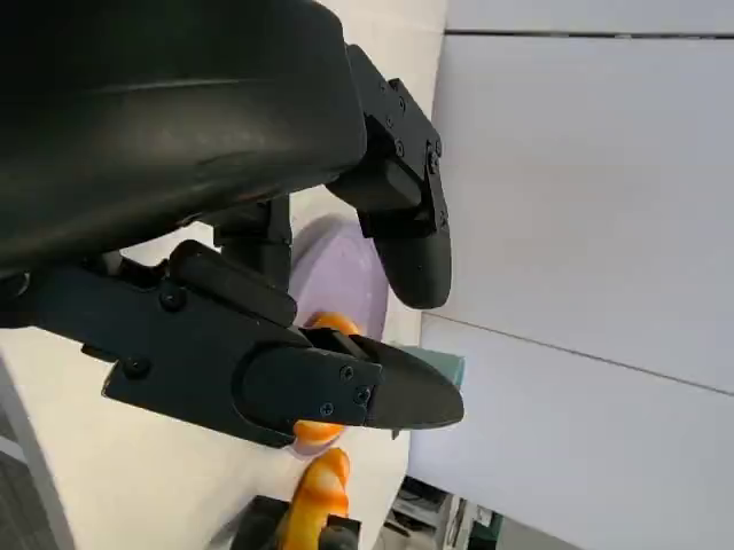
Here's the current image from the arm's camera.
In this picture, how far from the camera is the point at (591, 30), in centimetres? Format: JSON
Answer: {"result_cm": 48.1}
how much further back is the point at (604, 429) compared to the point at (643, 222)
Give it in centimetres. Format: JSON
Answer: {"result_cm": 13.0}
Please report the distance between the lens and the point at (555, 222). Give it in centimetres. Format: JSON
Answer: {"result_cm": 57.5}
